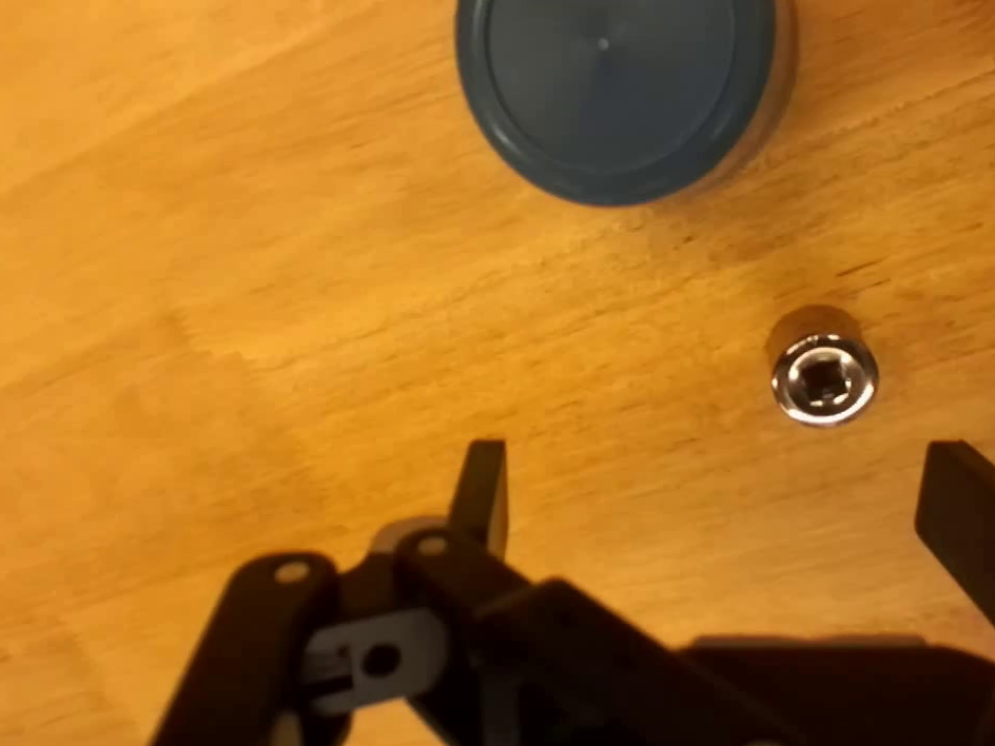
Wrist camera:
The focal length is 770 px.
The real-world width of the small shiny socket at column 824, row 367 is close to 1.0 inches.
